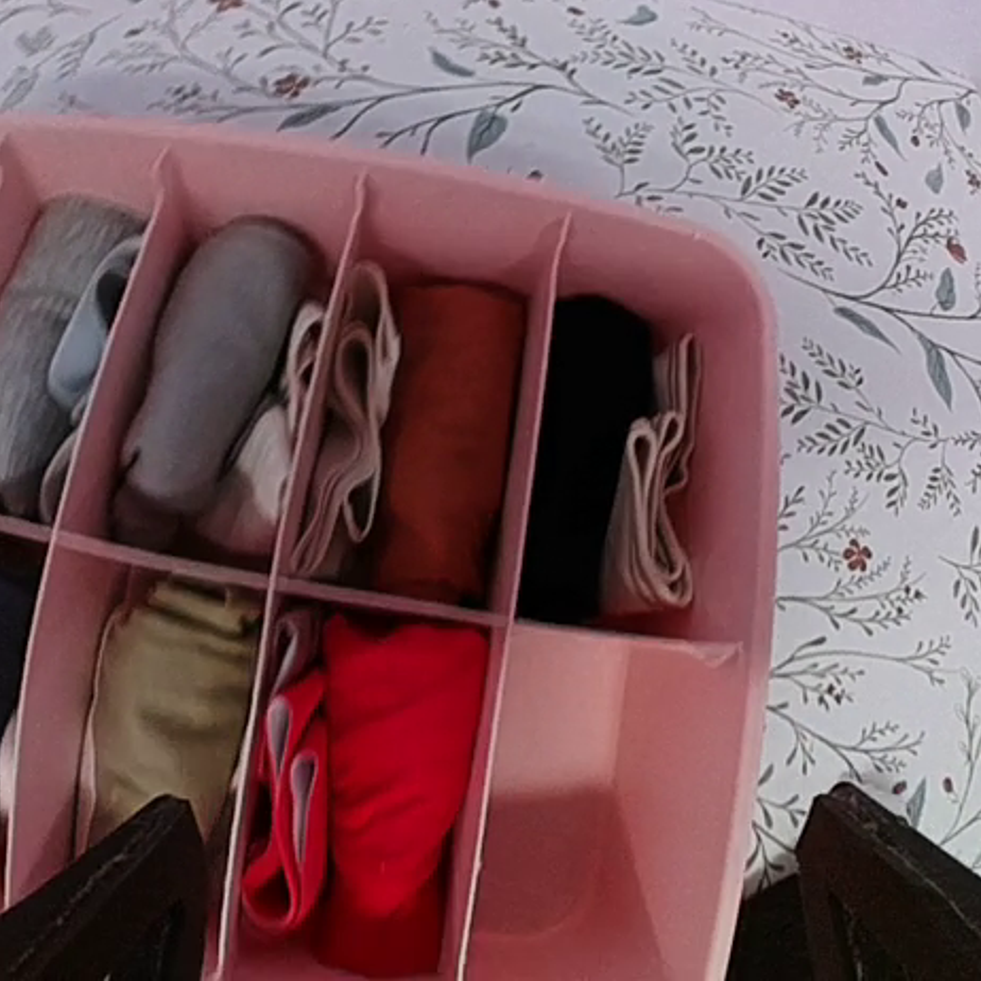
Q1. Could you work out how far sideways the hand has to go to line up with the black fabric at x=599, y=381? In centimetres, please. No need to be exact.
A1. 3 cm to the right, more or less.

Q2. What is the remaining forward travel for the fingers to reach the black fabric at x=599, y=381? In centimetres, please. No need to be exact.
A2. Estimated 15 cm.

